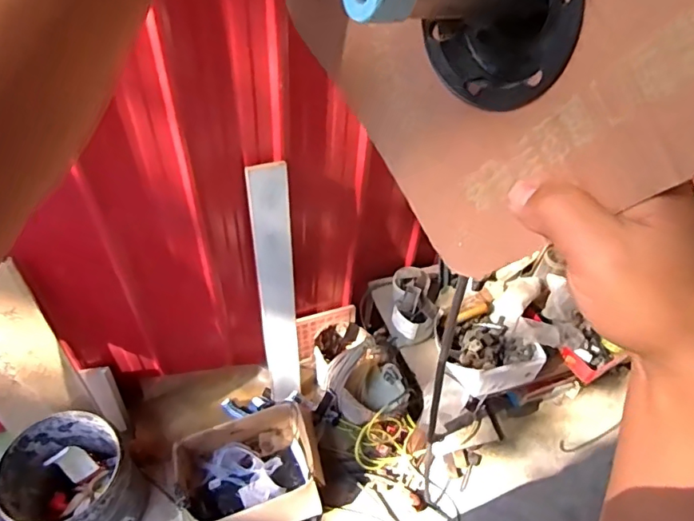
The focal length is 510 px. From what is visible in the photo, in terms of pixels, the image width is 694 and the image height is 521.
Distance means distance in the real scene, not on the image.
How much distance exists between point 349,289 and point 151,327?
2.181 ft

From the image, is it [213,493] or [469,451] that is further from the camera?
[469,451]

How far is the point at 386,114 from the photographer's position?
1.106ft

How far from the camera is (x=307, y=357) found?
74.55 inches

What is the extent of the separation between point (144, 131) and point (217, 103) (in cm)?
17.2

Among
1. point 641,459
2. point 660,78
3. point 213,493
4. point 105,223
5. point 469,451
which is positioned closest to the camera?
point 660,78

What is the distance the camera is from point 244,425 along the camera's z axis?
164.0cm

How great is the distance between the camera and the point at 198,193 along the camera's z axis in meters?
1.299

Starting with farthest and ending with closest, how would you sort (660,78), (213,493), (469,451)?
(469,451) > (213,493) > (660,78)

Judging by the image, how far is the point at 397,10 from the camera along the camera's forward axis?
22.3 centimetres

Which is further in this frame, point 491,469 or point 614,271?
point 491,469

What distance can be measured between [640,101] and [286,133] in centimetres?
107.0

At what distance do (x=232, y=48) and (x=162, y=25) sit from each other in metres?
0.135

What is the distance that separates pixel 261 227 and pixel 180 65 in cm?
42.7

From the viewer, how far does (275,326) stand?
1.600 m

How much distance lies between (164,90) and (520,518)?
5.255 feet

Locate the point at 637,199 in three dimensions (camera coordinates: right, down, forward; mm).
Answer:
(132, -27, 235)

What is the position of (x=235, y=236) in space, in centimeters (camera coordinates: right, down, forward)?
(-31.4, -6.2, 145.1)

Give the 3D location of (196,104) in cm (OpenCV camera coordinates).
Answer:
(-33.7, -34.5, 117.6)

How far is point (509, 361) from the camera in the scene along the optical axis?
150.6cm

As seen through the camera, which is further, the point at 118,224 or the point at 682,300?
the point at 118,224

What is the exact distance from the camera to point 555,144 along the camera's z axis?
0.267m

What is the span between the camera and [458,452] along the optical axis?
174.2 centimetres
